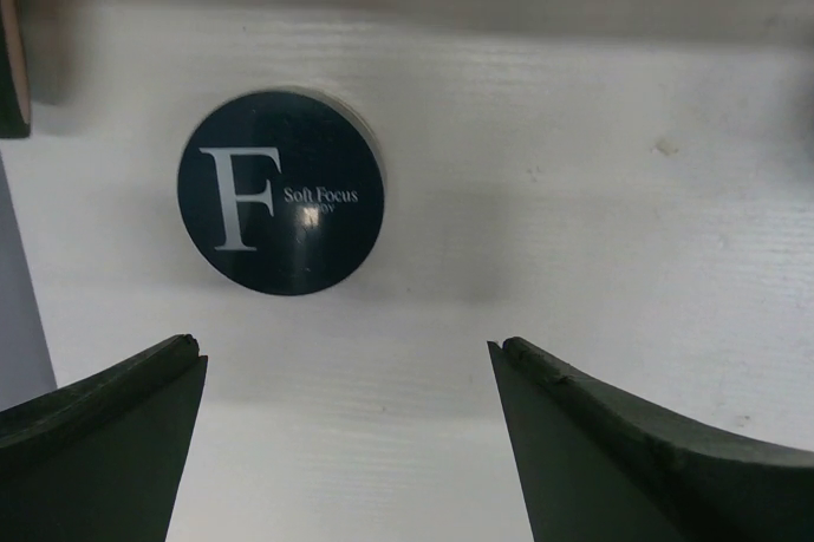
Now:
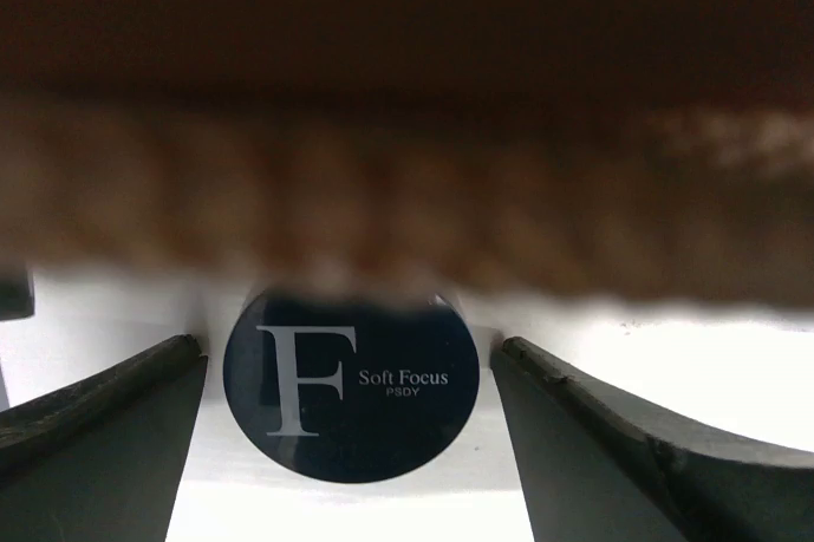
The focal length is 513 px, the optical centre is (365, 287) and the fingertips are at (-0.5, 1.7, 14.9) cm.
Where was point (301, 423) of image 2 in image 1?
[242, 238]
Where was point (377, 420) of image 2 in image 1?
[302, 235]
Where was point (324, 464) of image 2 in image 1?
[260, 275]
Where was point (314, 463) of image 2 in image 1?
[252, 274]
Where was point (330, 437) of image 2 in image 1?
[265, 251]
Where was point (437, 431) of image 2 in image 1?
[353, 248]
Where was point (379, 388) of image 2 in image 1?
[301, 205]
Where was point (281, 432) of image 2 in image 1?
[226, 247]
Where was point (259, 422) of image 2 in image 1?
[209, 238]
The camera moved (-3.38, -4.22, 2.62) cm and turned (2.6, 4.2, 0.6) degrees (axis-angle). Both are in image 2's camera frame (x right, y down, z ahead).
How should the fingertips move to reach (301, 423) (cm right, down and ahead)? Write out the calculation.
Match in image 1: (242, 238)
Lens distortion: small
Corrected for the turn = (242, 238) rotated by (-2.6, -4.2, -0.6) degrees = (202, 262)
Parallax in y = 262 - 423 = -161 px
Pixels from centre = 262 - 287 = -25 px
Depth = (focal length × move down - pixels from centre × move ahead) / parallax = (513 × (-4.22) - (-25) × 2.62) / (-161) = (-2164.86 - (-65.5)) / (-161) = -2099.36 / (-161) = 13.0 cm
Right of the camera = (x - centre x) × depth / focal length = (301 - 365) × 13.0 / 513 = -1.6 cm
Down from the camera = (y - centre y) × depth / focal length = (423 - 287) × 13.0 / 513 = 3.4 cm
From the fingertips = (right, down, depth) - fingertips = (-1.6, 3.4, 13.0) - (-0.5, 1.7, 14.9) = (-1.1, 1.7, -1.9) cm
Between the fingers? maybe
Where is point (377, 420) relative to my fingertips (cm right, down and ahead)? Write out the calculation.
Match in image 1: (302, 235)
Lens distortion: small
Corrected for the turn = (302, 235) rotated by (-2.6, -4.2, -0.6) degrees = (263, 259)
Parallax in y = 259 - 420 = -161 px
Pixels from centre = 259 - 287 = -28 px
Depth = (focal length × move down - pixels from centre × move ahead) / parallax = (513 × (-4.22) - (-28) × 2.62) / (-161) = (-2164.86 - (-73.36)) / (-161) = -2091.5 / (-161) = 13.0 cm
Right of the camera = (x - centre x) × depth / focal length = (377 - 365) × 13.0 / 513 = 0.3 cm
Down from the camera = (y - centre y) × depth / focal length = (420 - 287) × 13.0 / 513 = 3.4 cm
From the fingertips = (right, down, depth) - fingertips = (0.3, 3.4, 13.0) - (-0.5, 1.7, 14.9) = (0.8, 1.7, -1.9) cm
Between the fingers? maybe
